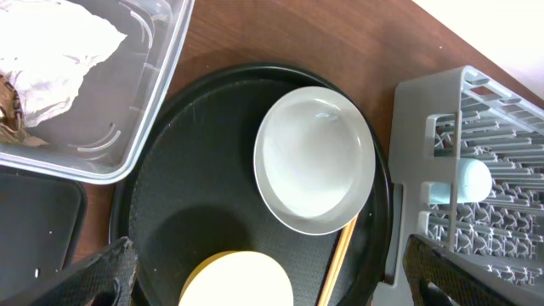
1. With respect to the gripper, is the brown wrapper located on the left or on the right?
left
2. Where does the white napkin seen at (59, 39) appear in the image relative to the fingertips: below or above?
above
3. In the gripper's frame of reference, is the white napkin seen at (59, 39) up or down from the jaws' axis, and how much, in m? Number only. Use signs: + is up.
0.06
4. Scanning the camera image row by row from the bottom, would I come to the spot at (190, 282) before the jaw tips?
yes
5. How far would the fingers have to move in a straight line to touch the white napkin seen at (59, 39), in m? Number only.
0.25
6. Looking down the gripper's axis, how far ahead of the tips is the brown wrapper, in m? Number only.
0.12
